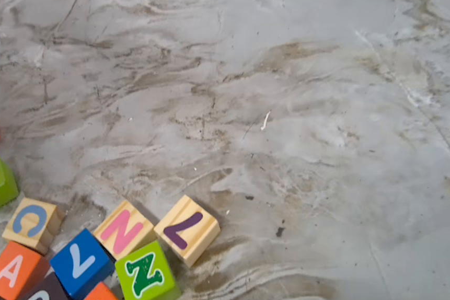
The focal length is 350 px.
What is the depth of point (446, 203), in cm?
20.7
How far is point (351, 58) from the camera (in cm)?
28.4
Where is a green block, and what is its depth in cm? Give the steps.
Position in the image: (148, 284)
Endpoints: (123, 292), (170, 269)
Apparent span = √((170 - 123)² + (292 - 269)²) = 52 px
True span ≈ 2.9 cm
Depth = focal length · true span / apparent span = 350 · 2.9 / 52 = 19.5 cm
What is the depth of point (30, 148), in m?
0.30
